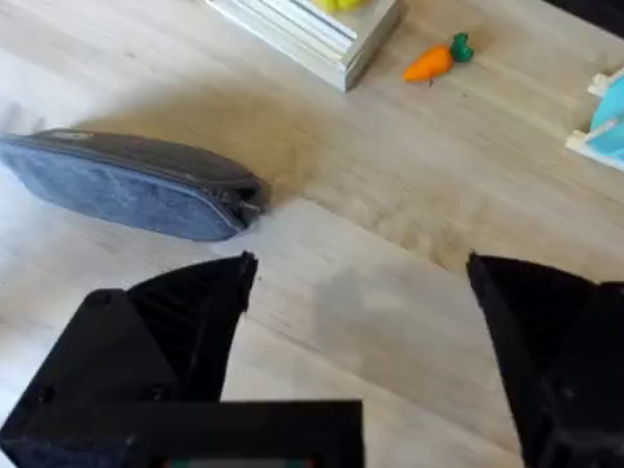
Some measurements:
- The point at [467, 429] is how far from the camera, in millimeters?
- ~468 millimeters
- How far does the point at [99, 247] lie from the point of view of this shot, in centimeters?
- ~51.4 centimeters
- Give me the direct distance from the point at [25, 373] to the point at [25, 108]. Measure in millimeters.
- ~276 millimeters
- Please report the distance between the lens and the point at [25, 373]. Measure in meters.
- ~0.507 meters
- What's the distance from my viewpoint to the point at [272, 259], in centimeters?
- ~50.0 centimeters
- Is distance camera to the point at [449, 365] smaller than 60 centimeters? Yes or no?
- Yes
